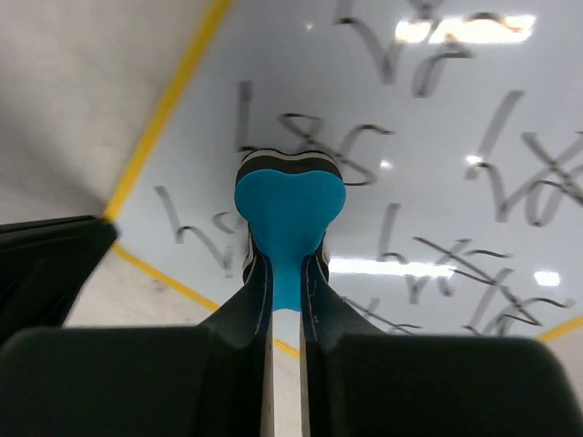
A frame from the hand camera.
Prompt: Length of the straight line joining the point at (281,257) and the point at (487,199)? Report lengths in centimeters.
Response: ~8.8 centimeters

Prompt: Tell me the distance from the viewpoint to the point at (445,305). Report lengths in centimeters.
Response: ~18.0 centimeters

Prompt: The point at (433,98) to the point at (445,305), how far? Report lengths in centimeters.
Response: ~10.5 centimeters

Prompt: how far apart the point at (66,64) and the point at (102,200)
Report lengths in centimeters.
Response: ~6.1 centimeters

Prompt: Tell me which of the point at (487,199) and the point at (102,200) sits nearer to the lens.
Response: The point at (487,199)

